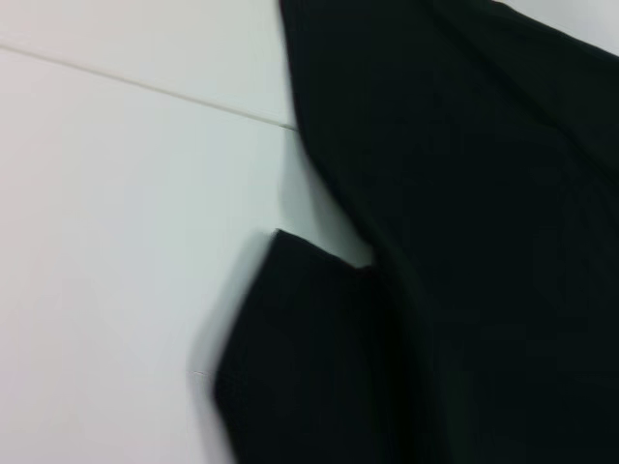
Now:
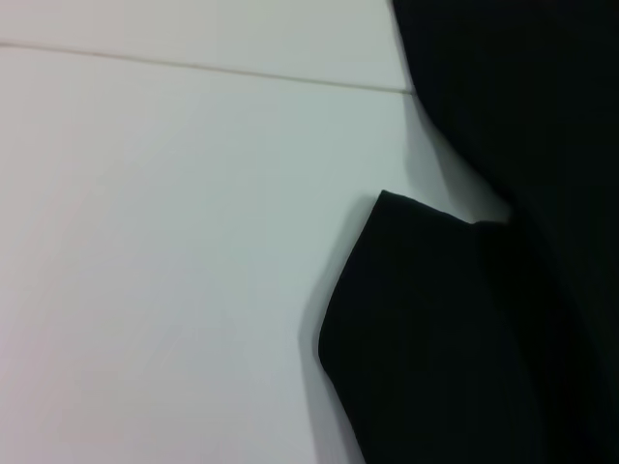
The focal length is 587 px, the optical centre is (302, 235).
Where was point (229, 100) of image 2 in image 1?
[106, 105]
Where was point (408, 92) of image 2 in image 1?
[290, 127]
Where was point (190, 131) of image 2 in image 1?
[56, 132]
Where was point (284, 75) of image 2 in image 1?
[169, 90]
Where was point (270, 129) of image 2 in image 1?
[146, 141]
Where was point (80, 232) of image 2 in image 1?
out of view
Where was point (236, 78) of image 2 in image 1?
[116, 85]
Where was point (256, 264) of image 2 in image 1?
[109, 280]
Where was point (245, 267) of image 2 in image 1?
[96, 282]
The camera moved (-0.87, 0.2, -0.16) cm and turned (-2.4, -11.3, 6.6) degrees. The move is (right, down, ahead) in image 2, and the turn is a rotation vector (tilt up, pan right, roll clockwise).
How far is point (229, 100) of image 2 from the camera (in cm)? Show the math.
Match in image 1: (106, 105)
Lens distortion: small
With the camera's turn undone = (106, 105) rotated by (2.4, 11.3, -6.6) degrees = (213, 102)
Parallax in x = 213 - 229 = -16 px
Pixels from centre = 213 - 302 = -89 px
Depth = (focal length × move right - pixels from centre × move ahead) / parallax = (587 × (-0.87) - (-89) × (-0.16)) / (-16) = (-510.69 - 14.24) / (-16) = -524.93 / (-16) = 32.8 cm
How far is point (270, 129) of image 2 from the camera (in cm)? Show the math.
Match in image 1: (146, 141)
Lens distortion: small
With the camera's turn undone = (146, 141) rotated by (2.4, 11.3, -6.6) degrees = (254, 131)
Parallax in x = 254 - 270 = -16 px
Pixels from centre = 254 - 302 = -48 px
Depth = (focal length × move right - pixels from centre × move ahead) / parallax = (587 × (-0.87) - (-48) × (-0.16)) / (-16) = (-510.69 - 7.68) / (-16) = -518.37 / (-16) = 32.4 cm
